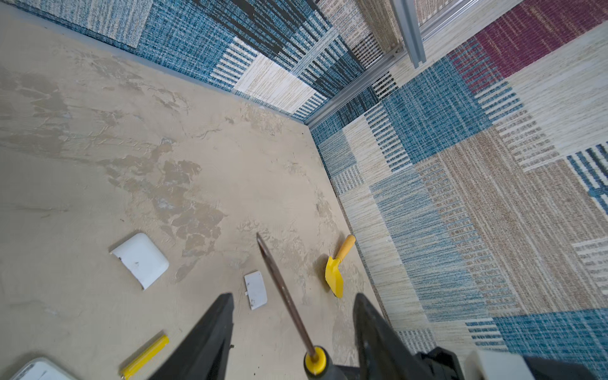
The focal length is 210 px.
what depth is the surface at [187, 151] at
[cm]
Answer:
Somewhere near 36.1 cm.
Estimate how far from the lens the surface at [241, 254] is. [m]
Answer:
0.357 m from the camera.
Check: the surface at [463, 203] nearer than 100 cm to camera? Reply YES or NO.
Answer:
YES
